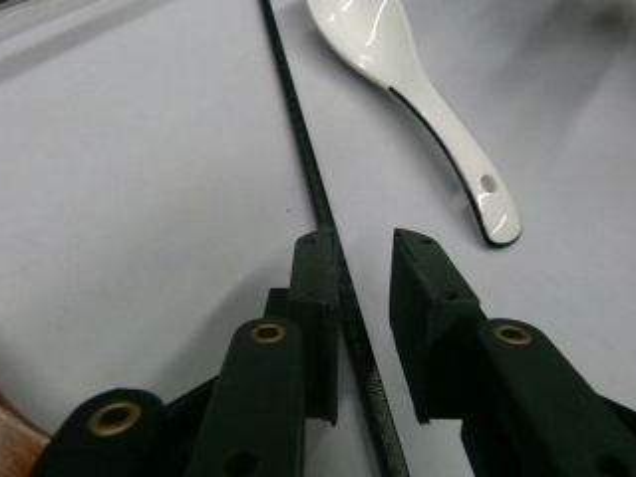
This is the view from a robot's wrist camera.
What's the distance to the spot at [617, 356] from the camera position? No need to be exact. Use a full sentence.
The camera is separated from the spot at [617, 356] by 13 cm.

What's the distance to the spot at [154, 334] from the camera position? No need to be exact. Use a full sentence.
The camera is separated from the spot at [154, 334] by 11 cm.

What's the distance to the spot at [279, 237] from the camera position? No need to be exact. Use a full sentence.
The camera is separated from the spot at [279, 237] by 13 cm.

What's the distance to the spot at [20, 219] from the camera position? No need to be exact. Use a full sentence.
The camera is separated from the spot at [20, 219] by 12 cm.

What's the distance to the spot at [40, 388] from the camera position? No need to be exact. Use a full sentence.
The camera is separated from the spot at [40, 388] by 10 cm.

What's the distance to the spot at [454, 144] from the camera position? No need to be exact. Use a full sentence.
The camera is separated from the spot at [454, 144] by 15 cm.

